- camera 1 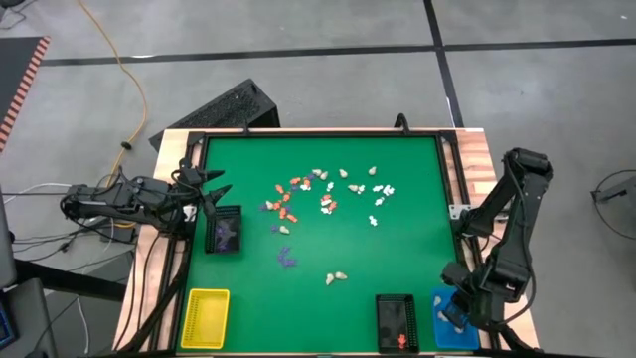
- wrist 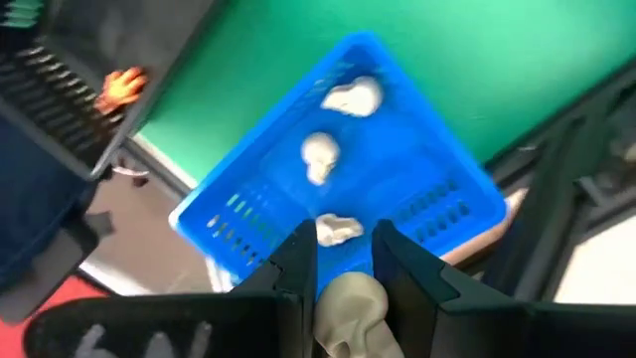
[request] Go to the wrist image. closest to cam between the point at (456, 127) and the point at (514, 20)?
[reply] the point at (514, 20)
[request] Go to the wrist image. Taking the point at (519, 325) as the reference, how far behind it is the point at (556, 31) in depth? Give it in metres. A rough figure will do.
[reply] 0.16 metres
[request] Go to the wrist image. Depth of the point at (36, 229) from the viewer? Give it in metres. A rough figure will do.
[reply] 0.48 metres
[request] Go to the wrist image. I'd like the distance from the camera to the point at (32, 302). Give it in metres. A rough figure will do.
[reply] 0.60 metres
